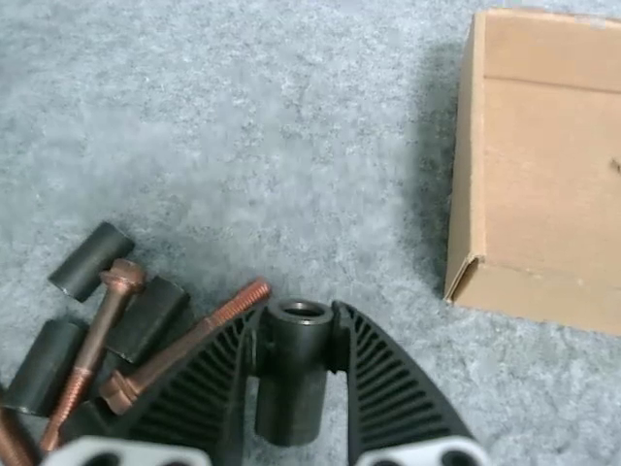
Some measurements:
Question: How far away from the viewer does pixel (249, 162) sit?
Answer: Around 22.6 cm.

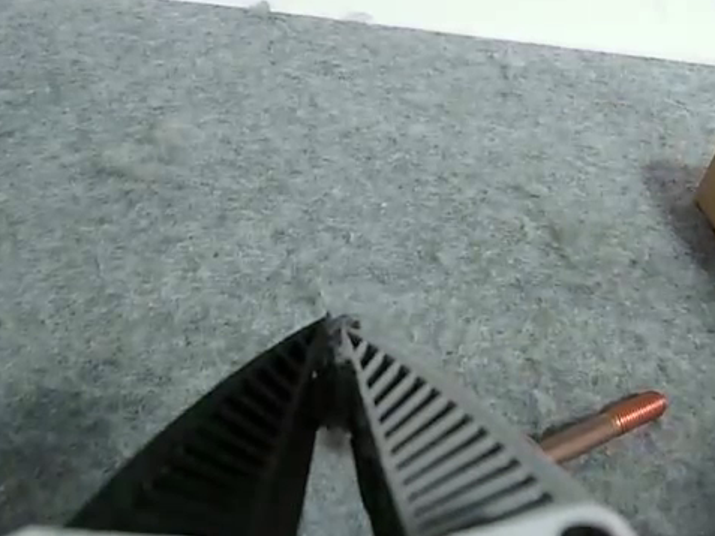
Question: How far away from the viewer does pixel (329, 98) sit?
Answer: Around 36.2 cm.

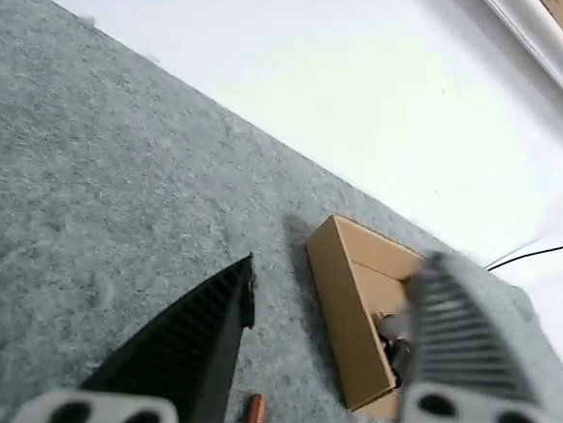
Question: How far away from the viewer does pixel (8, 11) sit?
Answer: Around 32.3 cm.

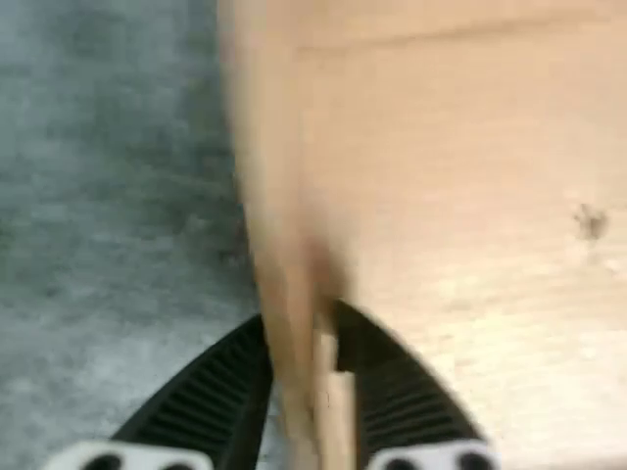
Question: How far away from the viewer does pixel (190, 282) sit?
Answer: Around 10.7 cm.

